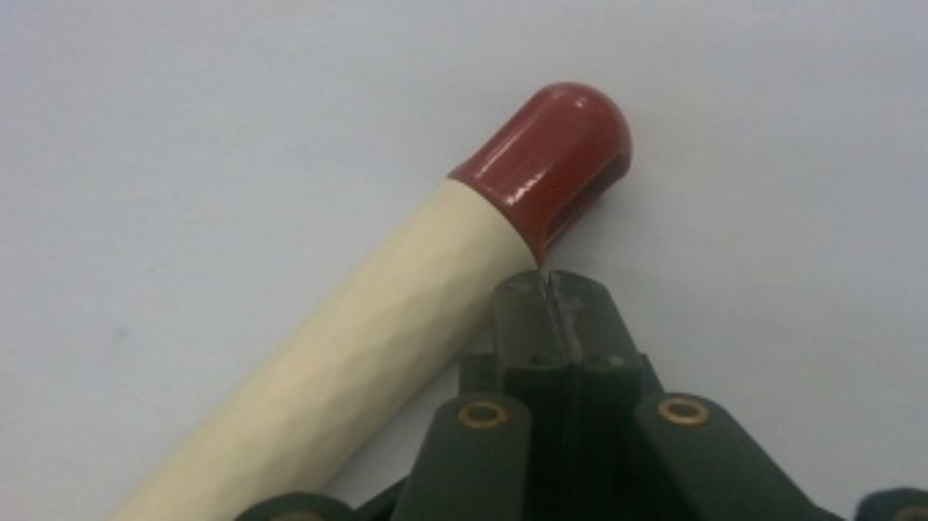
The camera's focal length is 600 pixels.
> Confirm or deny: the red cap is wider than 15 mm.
yes
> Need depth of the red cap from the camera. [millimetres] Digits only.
110
